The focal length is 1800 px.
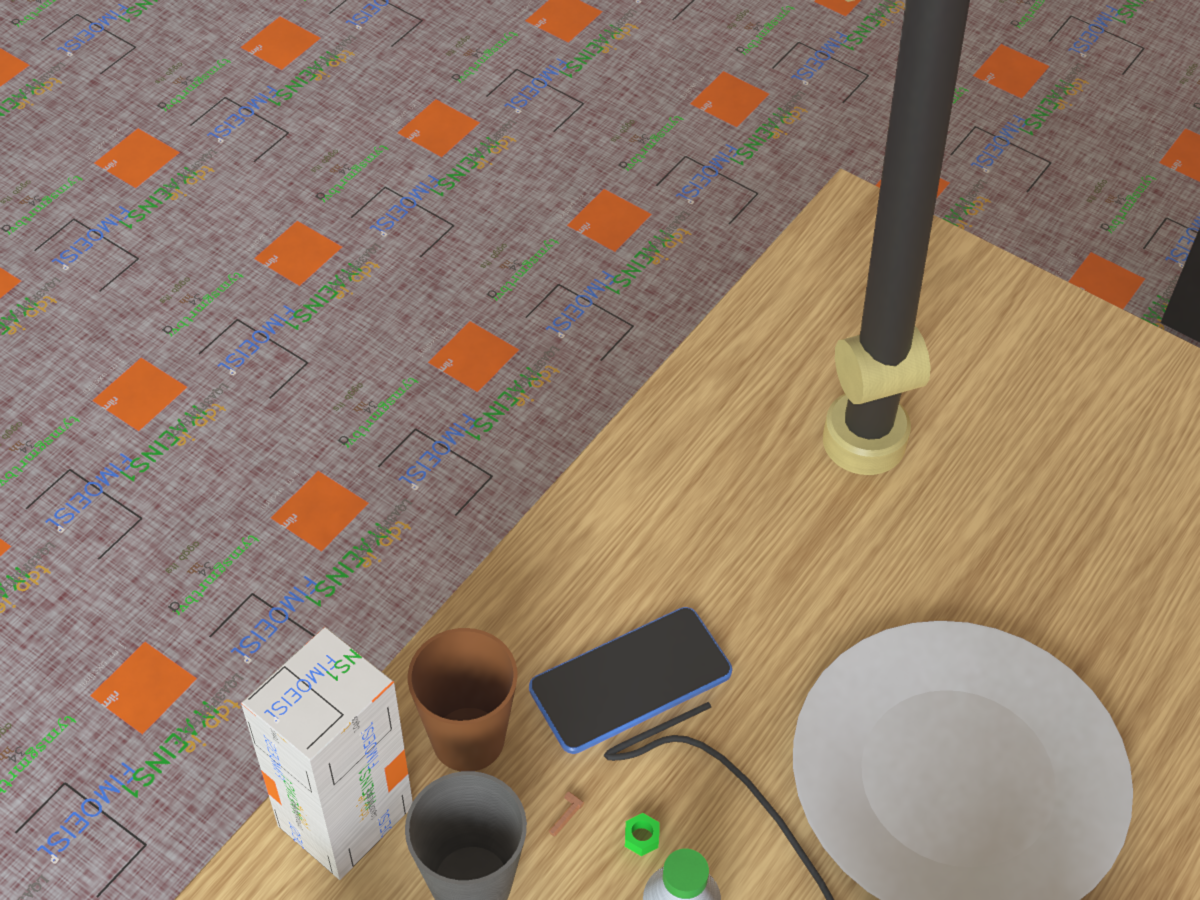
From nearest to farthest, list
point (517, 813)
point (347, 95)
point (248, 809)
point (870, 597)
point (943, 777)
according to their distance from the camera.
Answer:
point (517, 813) → point (943, 777) → point (870, 597) → point (248, 809) → point (347, 95)

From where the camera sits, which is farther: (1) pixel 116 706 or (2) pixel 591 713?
(1) pixel 116 706

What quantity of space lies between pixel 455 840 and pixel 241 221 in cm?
154.2

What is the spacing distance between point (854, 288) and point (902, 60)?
0.46 m

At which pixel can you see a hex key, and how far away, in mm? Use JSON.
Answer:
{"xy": [567, 813], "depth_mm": 1377}

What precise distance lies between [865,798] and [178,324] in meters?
1.50

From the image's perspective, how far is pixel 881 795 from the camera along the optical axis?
1.39 m

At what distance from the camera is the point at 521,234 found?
8.803ft

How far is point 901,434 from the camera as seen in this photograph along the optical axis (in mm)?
1560

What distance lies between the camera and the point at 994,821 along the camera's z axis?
1381mm

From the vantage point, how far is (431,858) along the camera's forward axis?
1332 mm

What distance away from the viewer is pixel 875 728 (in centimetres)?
142.6

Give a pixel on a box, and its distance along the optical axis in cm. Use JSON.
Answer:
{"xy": [331, 751], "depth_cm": 120.7}

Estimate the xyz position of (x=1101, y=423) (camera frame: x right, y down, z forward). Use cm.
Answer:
(44.9, -2.4, 161.5)

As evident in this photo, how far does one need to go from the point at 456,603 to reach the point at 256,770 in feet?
2.54

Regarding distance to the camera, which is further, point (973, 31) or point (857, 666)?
point (973, 31)

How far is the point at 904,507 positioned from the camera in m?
1.56

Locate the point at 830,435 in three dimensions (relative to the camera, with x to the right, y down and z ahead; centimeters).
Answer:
(20.0, -1.3, 156.4)

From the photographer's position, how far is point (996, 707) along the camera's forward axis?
4.722 feet
